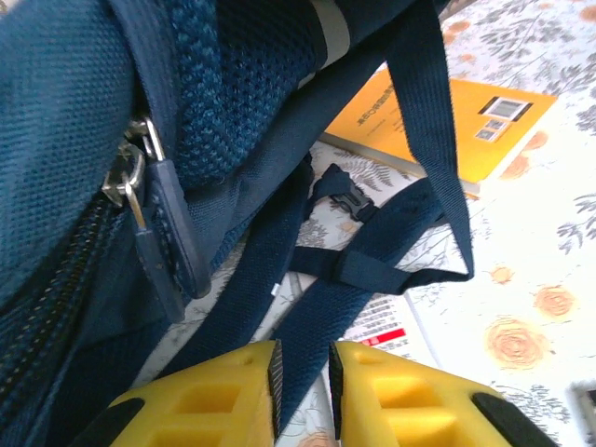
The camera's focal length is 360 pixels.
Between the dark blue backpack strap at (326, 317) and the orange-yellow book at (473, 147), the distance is 209 millimeters.
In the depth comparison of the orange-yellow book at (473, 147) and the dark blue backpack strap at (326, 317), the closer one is the dark blue backpack strap.
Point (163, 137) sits 81 millimeters from the camera.
